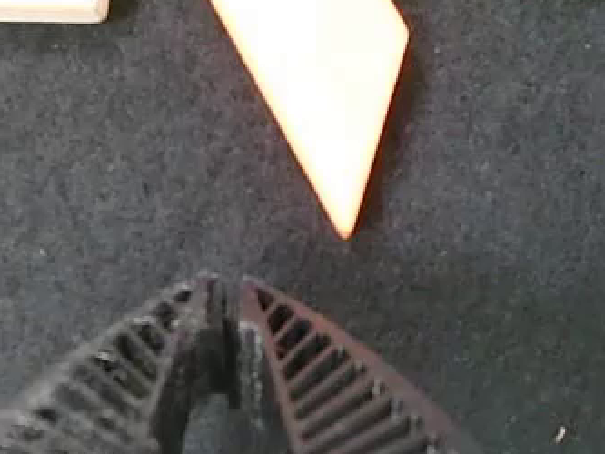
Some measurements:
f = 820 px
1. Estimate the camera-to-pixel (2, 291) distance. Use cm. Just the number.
14.0
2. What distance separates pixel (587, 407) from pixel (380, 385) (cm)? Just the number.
5.3
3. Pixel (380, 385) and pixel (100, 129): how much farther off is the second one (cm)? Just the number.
3.9
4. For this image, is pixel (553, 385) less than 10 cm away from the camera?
No
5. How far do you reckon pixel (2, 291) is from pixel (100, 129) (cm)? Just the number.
3.2
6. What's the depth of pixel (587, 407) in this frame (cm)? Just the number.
13.9
